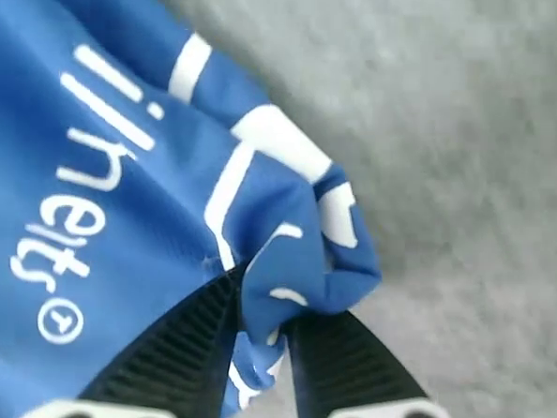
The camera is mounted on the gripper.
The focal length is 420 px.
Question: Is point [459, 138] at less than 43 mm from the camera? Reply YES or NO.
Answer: NO

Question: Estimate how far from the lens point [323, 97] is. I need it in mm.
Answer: Approximately 95 mm

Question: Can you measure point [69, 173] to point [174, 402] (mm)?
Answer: Approximately 69 mm

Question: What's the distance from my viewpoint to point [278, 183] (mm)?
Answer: Approximately 102 mm

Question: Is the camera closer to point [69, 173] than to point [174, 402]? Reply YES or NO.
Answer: NO

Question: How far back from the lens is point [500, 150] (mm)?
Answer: Approximately 99 mm

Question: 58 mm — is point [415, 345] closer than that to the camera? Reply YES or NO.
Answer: NO

